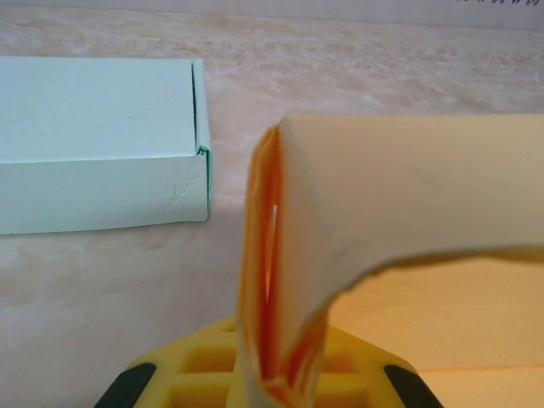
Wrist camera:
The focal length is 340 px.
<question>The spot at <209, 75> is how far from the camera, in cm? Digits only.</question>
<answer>29.3</answer>
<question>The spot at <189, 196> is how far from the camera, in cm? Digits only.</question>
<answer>16.0</answer>
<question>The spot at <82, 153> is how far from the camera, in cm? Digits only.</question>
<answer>13.9</answer>
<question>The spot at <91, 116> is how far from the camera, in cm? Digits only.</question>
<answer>15.8</answer>
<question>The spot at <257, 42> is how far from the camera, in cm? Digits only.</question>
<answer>36.1</answer>
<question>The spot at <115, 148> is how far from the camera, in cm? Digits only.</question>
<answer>14.4</answer>
